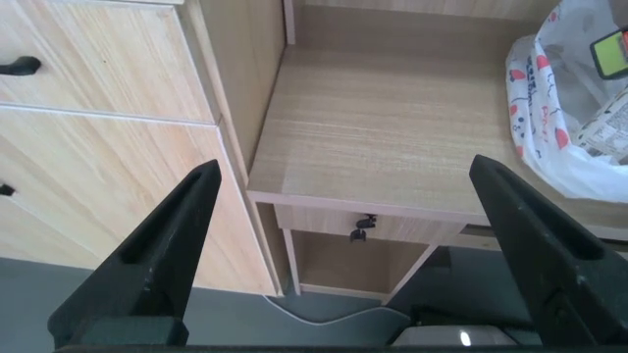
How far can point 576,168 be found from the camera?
377 millimetres

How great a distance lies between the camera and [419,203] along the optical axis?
414 millimetres

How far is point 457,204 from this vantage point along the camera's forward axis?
0.414 m

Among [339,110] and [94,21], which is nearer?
[94,21]

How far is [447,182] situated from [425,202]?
47 mm

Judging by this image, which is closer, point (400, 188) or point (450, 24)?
point (400, 188)

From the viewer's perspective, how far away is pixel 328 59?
564mm

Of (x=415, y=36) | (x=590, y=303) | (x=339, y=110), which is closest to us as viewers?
(x=590, y=303)

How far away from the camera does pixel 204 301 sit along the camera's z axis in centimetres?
100.2

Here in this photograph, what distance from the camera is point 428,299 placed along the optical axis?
1.003 metres

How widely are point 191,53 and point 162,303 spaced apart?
0.782 ft

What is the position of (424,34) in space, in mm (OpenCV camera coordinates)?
(211, -280, 611)

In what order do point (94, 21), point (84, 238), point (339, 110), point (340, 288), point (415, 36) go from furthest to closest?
point (340, 288)
point (84, 238)
point (415, 36)
point (339, 110)
point (94, 21)

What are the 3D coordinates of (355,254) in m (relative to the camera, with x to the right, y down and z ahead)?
(0.126, 0.211, 0.958)

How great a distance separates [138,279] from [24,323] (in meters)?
1.306

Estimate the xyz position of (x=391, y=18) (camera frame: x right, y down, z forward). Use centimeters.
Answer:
(15.4, -32.6, 63.9)

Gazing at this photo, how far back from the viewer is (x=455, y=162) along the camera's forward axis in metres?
0.450

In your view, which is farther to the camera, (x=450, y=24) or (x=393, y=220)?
(x=450, y=24)

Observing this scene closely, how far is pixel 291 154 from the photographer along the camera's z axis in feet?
1.481

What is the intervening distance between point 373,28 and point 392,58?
92 mm

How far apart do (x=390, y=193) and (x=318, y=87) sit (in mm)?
217

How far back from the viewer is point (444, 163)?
44.8cm

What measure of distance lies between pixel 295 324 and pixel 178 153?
747 mm
